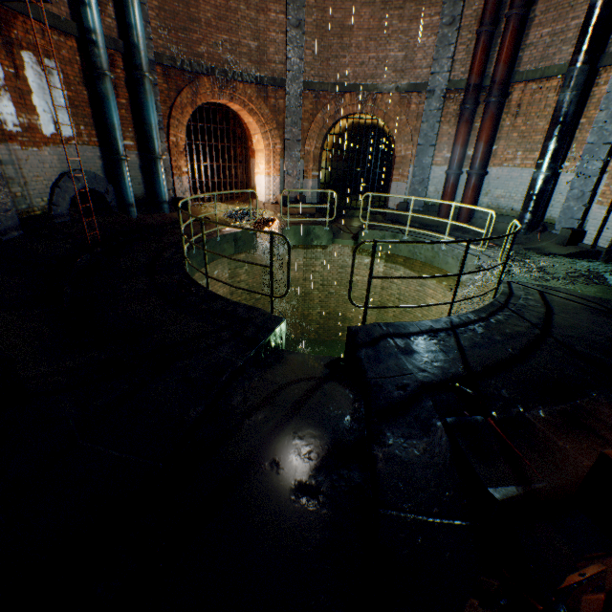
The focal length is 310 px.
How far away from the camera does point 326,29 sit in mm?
11461

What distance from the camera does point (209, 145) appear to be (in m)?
19.1

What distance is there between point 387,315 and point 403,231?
10.5 feet

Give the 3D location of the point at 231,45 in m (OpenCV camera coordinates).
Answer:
(-2.63, -9.24, 10.85)

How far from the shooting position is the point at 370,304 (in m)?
12.3

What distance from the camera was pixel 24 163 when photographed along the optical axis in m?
6.78

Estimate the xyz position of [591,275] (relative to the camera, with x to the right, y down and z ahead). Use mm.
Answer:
(7255, -766, 7777)

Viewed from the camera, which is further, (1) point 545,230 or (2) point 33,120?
(1) point 545,230

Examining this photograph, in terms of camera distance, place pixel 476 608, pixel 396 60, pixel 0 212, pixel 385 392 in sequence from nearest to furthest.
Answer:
1. pixel 476 608
2. pixel 385 392
3. pixel 0 212
4. pixel 396 60

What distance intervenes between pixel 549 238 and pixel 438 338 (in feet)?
25.8

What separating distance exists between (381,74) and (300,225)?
22.4 feet

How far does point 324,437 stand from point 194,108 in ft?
40.2

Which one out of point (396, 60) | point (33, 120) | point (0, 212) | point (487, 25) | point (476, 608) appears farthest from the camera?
point (396, 60)

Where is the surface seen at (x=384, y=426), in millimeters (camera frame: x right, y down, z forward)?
(732, 1123, 2840)

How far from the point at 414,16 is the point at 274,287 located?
10892 mm

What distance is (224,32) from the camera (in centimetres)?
1059

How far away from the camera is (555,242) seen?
8984 millimetres

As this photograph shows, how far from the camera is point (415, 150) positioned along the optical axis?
12.4 meters

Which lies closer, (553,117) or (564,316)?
(564,316)

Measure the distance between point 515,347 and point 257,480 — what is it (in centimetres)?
368

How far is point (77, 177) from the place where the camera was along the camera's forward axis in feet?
26.3

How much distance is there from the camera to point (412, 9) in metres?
10.8

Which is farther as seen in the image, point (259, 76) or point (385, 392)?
point (259, 76)
